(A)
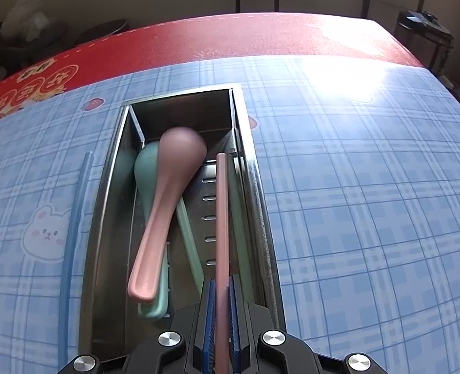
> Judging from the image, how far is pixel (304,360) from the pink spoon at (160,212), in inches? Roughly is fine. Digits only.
5
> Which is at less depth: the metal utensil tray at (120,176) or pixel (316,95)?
metal utensil tray at (120,176)
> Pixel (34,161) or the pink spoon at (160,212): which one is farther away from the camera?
pixel (34,161)
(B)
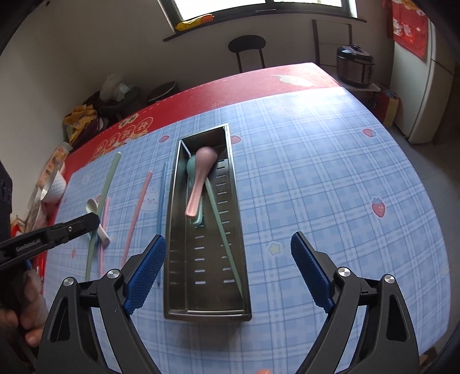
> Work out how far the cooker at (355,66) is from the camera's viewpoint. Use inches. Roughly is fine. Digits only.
26
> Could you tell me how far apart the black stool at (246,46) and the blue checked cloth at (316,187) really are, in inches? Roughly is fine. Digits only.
43
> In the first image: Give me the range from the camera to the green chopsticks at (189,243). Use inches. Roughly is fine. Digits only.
6
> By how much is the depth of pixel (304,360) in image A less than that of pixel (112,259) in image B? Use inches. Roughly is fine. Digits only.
8
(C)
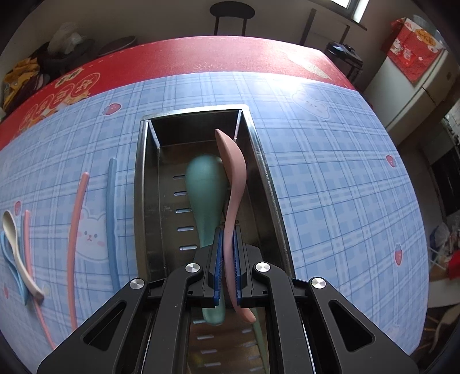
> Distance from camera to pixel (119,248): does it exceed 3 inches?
Yes
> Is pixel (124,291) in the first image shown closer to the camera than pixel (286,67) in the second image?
Yes
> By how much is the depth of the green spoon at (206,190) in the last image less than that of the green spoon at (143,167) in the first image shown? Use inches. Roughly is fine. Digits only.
2
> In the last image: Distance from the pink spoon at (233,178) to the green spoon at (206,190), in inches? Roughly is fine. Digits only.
1
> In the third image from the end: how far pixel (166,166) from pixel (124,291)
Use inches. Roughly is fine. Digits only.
3
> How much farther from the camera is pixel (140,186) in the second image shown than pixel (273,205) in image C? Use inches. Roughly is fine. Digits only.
8
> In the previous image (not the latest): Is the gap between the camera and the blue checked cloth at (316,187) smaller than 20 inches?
Yes
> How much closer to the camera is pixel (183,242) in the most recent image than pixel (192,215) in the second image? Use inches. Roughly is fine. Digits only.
4
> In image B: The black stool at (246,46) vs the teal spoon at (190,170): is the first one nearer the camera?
No
